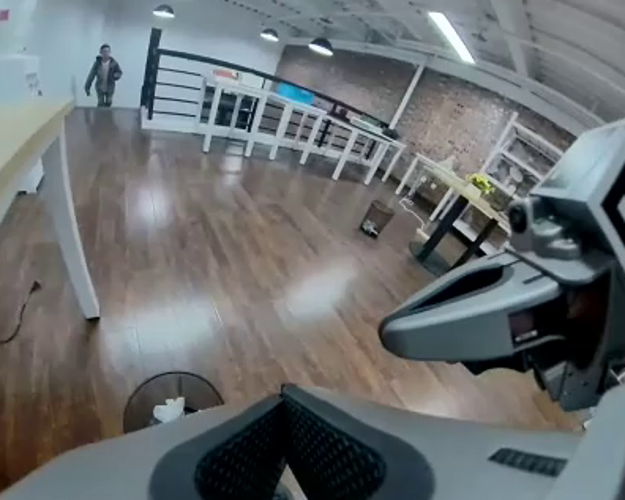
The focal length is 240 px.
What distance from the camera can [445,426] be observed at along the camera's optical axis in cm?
6.1

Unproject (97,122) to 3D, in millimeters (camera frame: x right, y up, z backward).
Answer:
(-2601, 1660, -2055)

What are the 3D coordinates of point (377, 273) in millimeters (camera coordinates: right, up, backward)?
(483, -171, -1740)

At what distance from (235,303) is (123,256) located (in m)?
0.60

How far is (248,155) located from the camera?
2661 millimetres

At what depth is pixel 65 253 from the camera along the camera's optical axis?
45.9 centimetres

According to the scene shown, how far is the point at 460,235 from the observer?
3629mm

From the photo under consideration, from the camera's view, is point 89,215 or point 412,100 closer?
point 89,215

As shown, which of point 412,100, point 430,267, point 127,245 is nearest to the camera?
point 127,245

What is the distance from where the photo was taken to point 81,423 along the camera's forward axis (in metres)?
0.40

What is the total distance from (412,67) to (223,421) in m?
5.93

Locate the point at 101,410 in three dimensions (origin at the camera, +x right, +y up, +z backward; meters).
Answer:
(-0.623, -0.491, -0.460)

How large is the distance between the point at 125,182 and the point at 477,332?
1968 millimetres

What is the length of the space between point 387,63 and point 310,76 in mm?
2417

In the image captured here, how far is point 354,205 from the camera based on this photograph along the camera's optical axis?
267.9cm

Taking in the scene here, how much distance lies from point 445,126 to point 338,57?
3.38 meters

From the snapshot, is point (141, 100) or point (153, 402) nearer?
point (153, 402)

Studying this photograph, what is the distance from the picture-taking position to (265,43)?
199.48 inches

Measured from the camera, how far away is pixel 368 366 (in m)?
1.05

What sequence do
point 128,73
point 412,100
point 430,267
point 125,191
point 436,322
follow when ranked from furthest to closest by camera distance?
point 412,100 → point 128,73 → point 430,267 → point 125,191 → point 436,322

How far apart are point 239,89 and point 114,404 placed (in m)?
2.64

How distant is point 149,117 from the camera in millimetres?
2357

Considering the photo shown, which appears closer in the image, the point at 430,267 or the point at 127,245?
the point at 127,245
